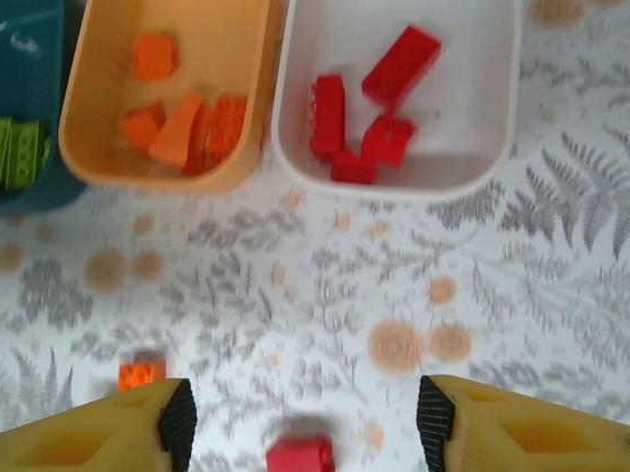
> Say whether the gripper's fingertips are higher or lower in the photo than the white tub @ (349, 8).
Lower
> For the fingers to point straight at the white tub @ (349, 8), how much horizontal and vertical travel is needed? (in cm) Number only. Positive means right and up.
(4.4, 8.8)
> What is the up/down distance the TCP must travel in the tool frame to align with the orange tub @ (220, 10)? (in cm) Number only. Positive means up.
8.7
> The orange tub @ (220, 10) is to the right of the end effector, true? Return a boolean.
False
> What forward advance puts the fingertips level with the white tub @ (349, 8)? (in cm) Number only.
36.4
